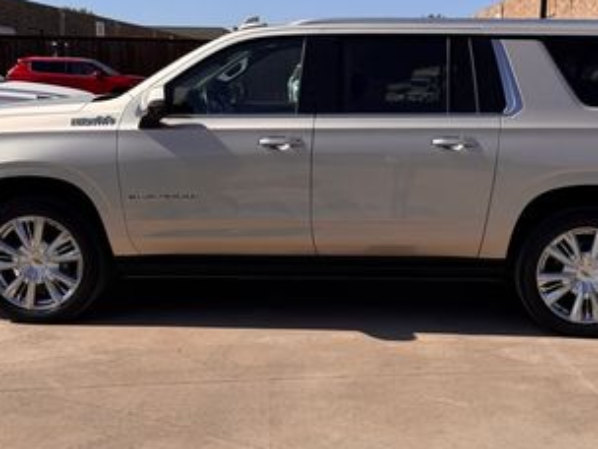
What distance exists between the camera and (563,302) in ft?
17.5

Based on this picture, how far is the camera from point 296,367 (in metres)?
4.81

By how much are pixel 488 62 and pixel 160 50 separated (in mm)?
27624

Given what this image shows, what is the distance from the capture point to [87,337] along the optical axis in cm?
546

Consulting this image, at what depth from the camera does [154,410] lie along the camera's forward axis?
13.9ft

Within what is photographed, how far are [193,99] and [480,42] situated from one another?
71.9 inches

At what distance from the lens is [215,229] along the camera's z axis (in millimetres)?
5485

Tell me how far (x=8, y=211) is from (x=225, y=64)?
163 centimetres

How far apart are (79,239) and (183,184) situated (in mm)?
765

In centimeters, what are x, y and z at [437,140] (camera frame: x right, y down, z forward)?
(83, -50, 524)

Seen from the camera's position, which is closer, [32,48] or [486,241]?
[486,241]

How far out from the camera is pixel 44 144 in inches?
219

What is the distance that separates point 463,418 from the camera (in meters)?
4.04

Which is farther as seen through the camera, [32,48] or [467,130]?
[32,48]

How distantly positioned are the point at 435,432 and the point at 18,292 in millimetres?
3058

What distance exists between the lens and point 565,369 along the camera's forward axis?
4.72 m

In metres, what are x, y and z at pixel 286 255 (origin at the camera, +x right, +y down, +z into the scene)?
(-0.08, 0.19, 5.50)

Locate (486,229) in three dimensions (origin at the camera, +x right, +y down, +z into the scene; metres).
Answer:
(1.14, 0.03, 5.28)

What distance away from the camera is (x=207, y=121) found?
547 cm

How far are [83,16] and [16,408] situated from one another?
191ft

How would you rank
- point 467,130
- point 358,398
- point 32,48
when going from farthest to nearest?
point 32,48, point 467,130, point 358,398

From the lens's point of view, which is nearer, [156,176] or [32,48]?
[156,176]

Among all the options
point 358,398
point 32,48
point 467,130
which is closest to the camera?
point 358,398
